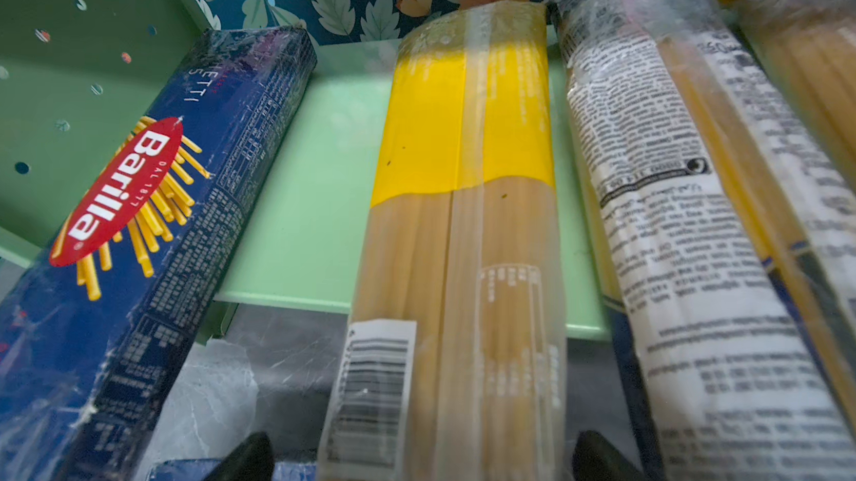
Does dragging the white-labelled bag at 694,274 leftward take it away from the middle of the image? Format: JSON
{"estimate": "no"}
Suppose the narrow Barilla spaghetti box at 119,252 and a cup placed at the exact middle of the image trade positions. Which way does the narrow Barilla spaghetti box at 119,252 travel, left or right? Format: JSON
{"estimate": "right"}
